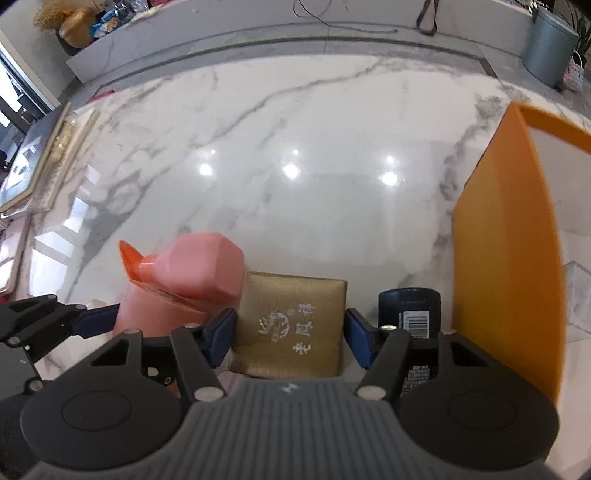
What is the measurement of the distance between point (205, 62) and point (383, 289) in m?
1.413

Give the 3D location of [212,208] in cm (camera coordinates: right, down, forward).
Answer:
(-6.9, -3.6, 23.7)

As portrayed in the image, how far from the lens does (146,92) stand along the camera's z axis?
1.166 feet

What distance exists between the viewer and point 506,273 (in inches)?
3.96

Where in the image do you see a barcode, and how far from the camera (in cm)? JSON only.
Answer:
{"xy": [415, 317], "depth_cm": 14.6}

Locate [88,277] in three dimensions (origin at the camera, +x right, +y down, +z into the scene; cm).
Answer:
(-21.8, 3.1, 23.9)

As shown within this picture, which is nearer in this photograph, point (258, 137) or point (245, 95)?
point (258, 137)

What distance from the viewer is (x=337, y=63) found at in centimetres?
29.1

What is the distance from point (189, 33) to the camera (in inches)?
47.07

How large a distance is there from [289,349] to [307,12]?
155.8 cm

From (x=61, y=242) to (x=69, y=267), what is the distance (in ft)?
0.170

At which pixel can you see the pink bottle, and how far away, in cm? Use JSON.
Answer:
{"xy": [199, 269], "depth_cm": 16.7}

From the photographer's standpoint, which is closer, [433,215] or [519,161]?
[519,161]

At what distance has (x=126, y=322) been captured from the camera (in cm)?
15.4

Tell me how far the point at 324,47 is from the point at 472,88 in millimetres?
1009

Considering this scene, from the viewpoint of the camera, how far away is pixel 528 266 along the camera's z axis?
8.2cm

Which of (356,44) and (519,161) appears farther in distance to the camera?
(356,44)

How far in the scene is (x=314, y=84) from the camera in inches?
11.03

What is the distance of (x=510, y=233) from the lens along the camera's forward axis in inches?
3.95
